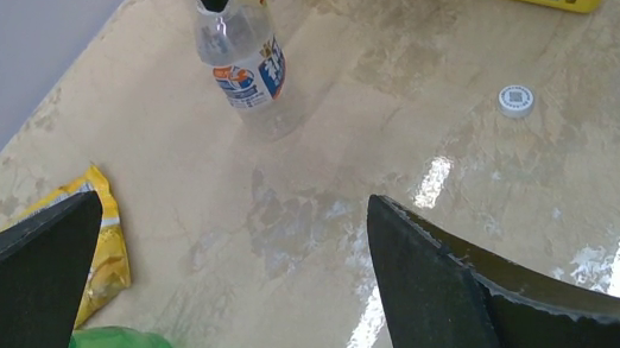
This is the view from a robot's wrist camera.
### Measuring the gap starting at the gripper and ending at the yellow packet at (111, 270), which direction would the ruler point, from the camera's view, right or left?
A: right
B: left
B

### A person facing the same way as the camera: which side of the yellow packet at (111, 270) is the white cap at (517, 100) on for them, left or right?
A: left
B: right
B

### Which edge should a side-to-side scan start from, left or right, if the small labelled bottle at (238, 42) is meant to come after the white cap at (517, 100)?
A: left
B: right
B

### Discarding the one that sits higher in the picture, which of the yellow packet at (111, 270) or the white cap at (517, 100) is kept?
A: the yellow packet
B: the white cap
A

